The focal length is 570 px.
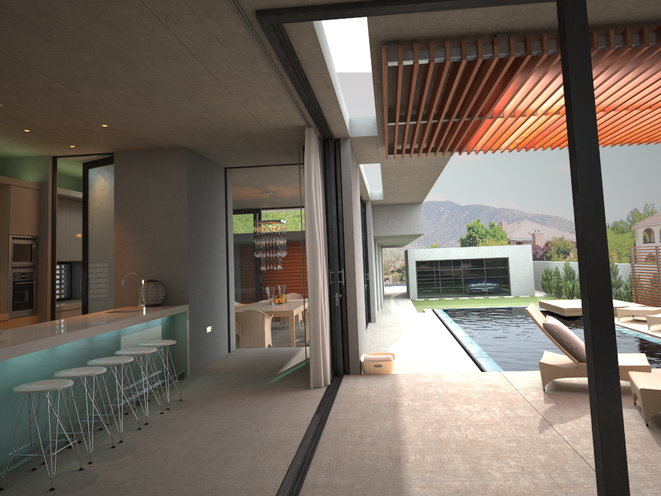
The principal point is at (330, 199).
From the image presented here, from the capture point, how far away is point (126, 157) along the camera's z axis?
299 inches

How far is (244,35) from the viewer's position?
392 centimetres

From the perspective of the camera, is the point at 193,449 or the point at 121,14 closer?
the point at 121,14

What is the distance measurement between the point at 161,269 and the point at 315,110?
3152mm

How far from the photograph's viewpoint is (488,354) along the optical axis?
978 centimetres

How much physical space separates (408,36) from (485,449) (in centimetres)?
304

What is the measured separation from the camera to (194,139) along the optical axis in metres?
7.12

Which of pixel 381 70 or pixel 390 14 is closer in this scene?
pixel 390 14

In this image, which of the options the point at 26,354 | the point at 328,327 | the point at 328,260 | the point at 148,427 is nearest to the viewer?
the point at 26,354

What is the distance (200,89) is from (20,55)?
1447 millimetres

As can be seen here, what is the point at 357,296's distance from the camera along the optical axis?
740 centimetres

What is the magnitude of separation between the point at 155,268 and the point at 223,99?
9.85 feet

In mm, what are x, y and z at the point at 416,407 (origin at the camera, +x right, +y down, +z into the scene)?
(806, 1957, 5375)

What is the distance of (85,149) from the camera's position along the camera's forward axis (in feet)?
24.4

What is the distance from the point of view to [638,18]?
3.88 metres

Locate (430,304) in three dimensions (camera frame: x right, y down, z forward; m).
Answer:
(4.90, 5.09, 27.82)

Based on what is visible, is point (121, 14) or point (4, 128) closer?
point (121, 14)

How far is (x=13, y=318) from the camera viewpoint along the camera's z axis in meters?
7.06

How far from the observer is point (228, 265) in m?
9.14

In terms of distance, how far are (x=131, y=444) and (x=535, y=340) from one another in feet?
28.6

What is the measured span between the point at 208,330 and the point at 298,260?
12031 mm

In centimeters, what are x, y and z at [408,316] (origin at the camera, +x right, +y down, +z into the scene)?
(225, 335, 1647)

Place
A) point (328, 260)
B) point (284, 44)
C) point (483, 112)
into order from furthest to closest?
1. point (328, 260)
2. point (483, 112)
3. point (284, 44)
